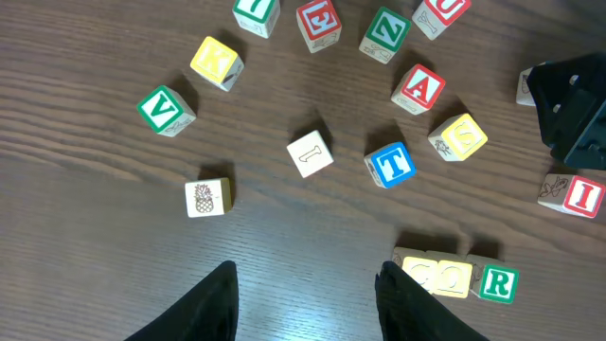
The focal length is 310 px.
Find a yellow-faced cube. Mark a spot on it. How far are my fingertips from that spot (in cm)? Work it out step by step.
Where the fingertips would meet: at (301, 280), depth ≈ 9.5 cm
Yellow-faced cube: at (457, 138), depth ≈ 25.7 cm
Ahead = object depth - fingertip depth = 25.7 - 9.5 = 16.2 cm
Right of the fingertips ≈ 12.9 cm
Down from the fingertips ≈ -6.1 cm
Straight-line distance = sqrt(ahead^2 + right^2 + down^2) = sqrt(16.2^2 + 12.9^2 + (-6.1)^2) = 21.6 cm
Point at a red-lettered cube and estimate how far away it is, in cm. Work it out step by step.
Pixel: (421, 85)
Edge pixels: (406, 110), (431, 71)
Size in the image = sqrt((431 - 406)^2 + (110 - 71)^2) = 46 px
Actual size ≈ 3.8 cm
Depth = focal length * actual size / size in the image = 310 * 3.8 / 46 = 25.6 cm
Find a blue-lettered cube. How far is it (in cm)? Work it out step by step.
Pixel: (390, 165)
Edge pixels: (372, 175), (409, 156)
Size in the image = sqrt((409 - 372)^2 + (175 - 156)^2) = 42 px
Actual size ≈ 3.4 cm
Depth = focal length * actual size / size in the image = 310 * 3.4 / 42 = 25.1 cm
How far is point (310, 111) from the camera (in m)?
0.286
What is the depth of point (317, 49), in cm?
28.1
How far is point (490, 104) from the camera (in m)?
0.287
